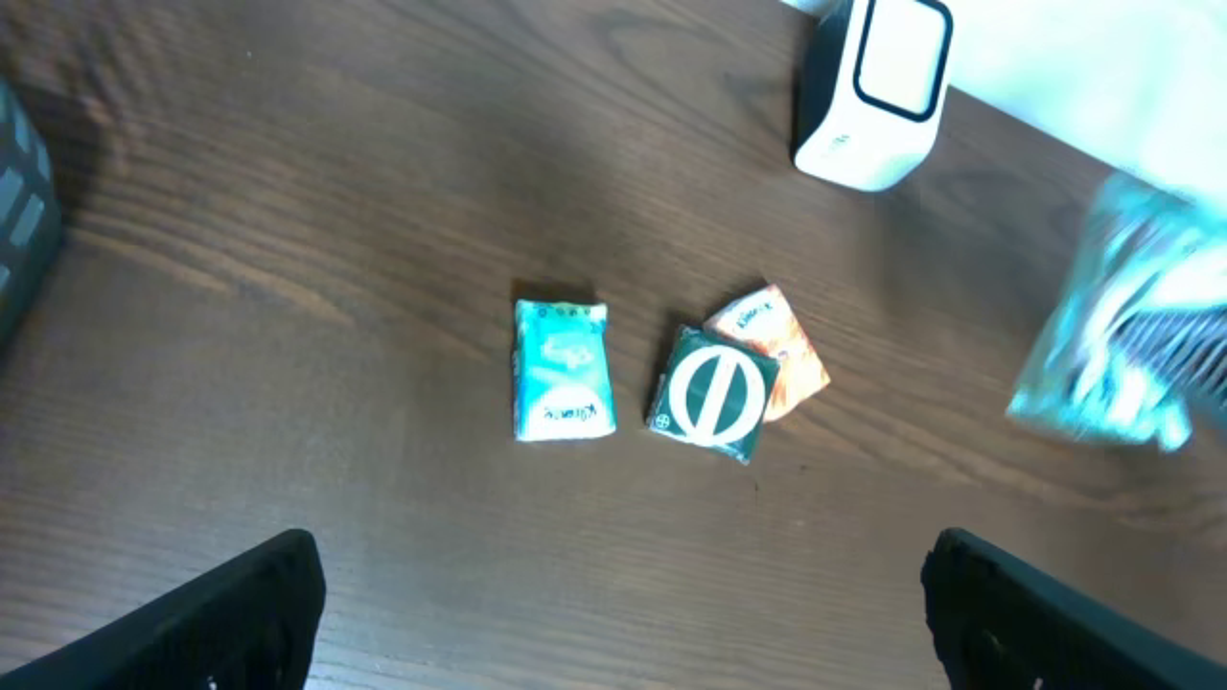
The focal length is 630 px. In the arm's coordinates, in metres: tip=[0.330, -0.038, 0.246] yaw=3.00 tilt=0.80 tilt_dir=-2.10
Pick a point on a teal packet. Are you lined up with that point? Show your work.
Teal packet: pixel (564, 391)
Going straight down, the gripper lands at: (436, 529)
Offset right in the picture ≈ 0.057 m
Offset up in the picture ≈ 0.071 m
Picture right, in the arm's axes = (cos(yaw), sin(yaw)) = (cos(3.00), sin(3.00)) = (-0.990, 0.141)
Picture up, in the arm's axes = (-sin(yaw), cos(yaw)) = (-0.141, -0.990)
Move = offset right × picture right + offset up × picture up = 0.057 × (-0.990, 0.141) + 0.071 × (-0.141, -0.990) = (-0.066, -0.062) m
Target = tip + move = (0.330, -0.038) + (-0.066, -0.062) = (0.264, -0.100) m
Distance to move = √((-0.066)² + (-0.062)²) = 0.091 m
Lined up (within 0.02 m)? 0.091 ≥ 0.02, so no
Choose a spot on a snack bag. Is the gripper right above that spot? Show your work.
Snack bag: pixel (756, 322)
Going straight down, the gripper lands at: (436, 529)
Offset right in the picture ≈ 0.179 m
Offset up in the picture ≈ 0.126 m
Picture right, in the arm's axes = (cos(yaw), sin(yaw)) = (cos(3.00), sin(3.00)) = (-0.990, 0.141)
Picture up, in the arm's axes = (-sin(yaw), cos(yaw)) = (-0.141, -0.990)
Move = offset right × picture right + offset up × picture up = 0.179 × (-0.990, 0.141) + 0.126 × (-0.141, -0.990) = (-0.195, -0.100) m
Target = tip + move = (0.330, -0.038) + (-0.195, -0.100) = (0.135, -0.138) m
Distance to move = √((-0.195)² + (-0.100)²) = 0.219 m
Lined up (within 0.02 m)? 0.219 ≥ 0.02, so no
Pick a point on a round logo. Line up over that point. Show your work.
Round logo: pixel (735, 365)
Going straight down, the gripper lands at: (436, 529)
Offset right in the picture ≈ 0.154 m
Offset up in the picture ≈ 0.093 m
Picture right, in the arm's axes = (cos(yaw), sin(yaw)) = (cos(3.00), sin(3.00)) = (-0.990, 0.141)
Picture up, in the arm's axes = (-sin(yaw), cos(yaw)) = (-0.141, -0.990)
Move = offset right × picture right + offset up × picture up = 0.154 × (-0.990, 0.141) + 0.093 × (-0.141, -0.990) = (-0.166, -0.070) m
Target = tip + move = (0.330, -0.038) + (-0.166, -0.070) = (0.164, -0.108) m
Distance to move = √((-0.166)² + (-0.070)²) = 0.180 m
Lined up before moving (within 0.02 m)? 0.180 ≥ 0.02, so no
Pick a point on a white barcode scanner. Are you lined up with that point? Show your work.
White barcode scanner: pixel (875, 75)
Going straight down, the gripper lands at: (436, 529)
Offset right in the picture ≈ 0.251 m
Offset up in the picture ≈ 0.294 m
Picture right, in the arm's axes = (cos(yaw), sin(yaw)) = (cos(3.00), sin(3.00)) = (-0.990, 0.141)
Picture up, in the arm's axes = (-sin(yaw), cos(yaw)) = (-0.141, -0.990)
Move = offset right × picture right + offset up × picture up = 0.251 × (-0.990, 0.141) + 0.294 × (-0.141, -0.990) = (-0.290, -0.256) m
Target = tip + move = (0.330, -0.038) + (-0.290, -0.256) = (0.040, -0.294) m
Distance to move = √((-0.290)² + (-0.256)²) = 0.387 m
Lined up (within 0.02 m)? 0.387 ≥ 0.02, so no
